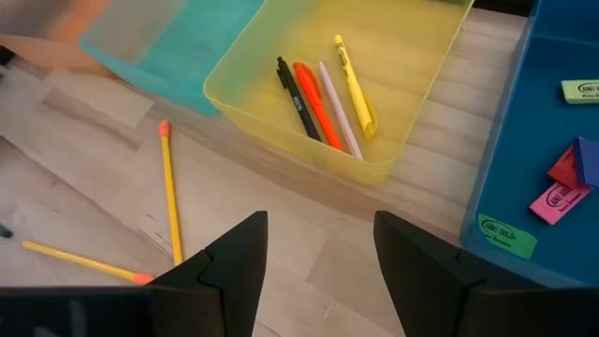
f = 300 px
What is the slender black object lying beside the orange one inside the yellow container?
A black pen.

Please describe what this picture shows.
The picture shows a robot's or hand-held gripper's black fingers above a wood-patterned surface, with two yellow pencils lying loose, a yellow bin holding pens, a blue bin holding small colored blocks that resemble erasers, and other bins partly in view.

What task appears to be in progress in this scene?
Stationery items appear to be being sorted into separate bins.

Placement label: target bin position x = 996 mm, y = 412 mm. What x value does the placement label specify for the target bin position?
The label specifies an x value of 996 mm.

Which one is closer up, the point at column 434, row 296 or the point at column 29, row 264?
Of the point at column 434, row 296 and the point at column 29, row 264, the shallower in depth is the point at column 434, row 296.

